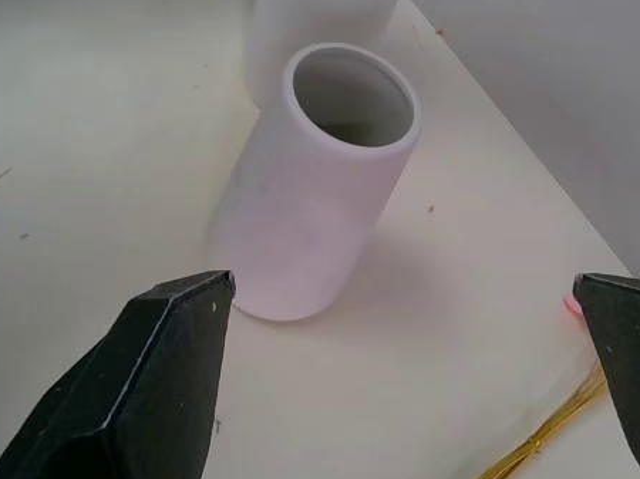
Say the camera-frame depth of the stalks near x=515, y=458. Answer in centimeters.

31.8 centimeters

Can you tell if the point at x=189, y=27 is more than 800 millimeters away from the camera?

no

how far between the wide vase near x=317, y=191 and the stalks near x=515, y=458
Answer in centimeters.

21.2 centimeters

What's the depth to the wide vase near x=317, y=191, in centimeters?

21.3 centimeters

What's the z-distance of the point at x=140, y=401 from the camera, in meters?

0.065 meters

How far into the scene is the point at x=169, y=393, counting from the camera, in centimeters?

7.3 centimeters

